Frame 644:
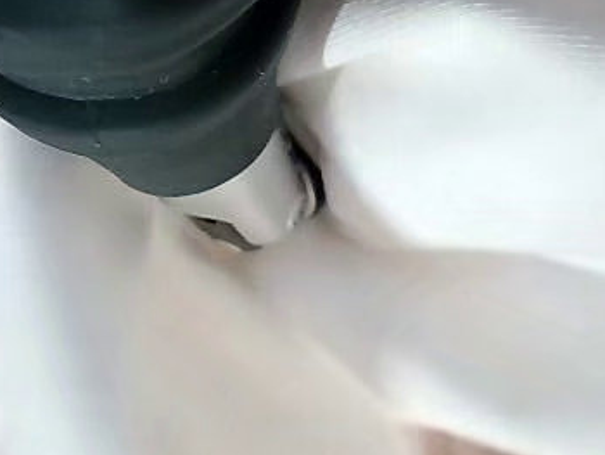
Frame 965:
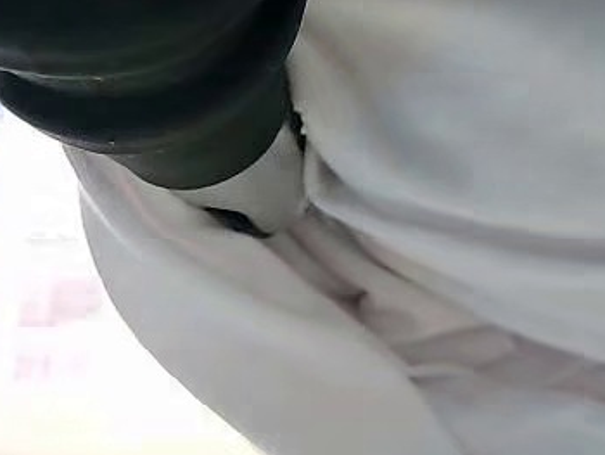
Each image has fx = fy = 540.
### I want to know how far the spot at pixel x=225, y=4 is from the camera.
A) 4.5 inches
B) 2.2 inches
B)

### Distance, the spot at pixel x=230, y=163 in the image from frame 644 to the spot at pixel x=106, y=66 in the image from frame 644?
0.8 inches

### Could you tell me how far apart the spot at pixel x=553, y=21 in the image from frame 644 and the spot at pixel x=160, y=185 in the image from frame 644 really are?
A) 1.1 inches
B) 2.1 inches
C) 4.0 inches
B)

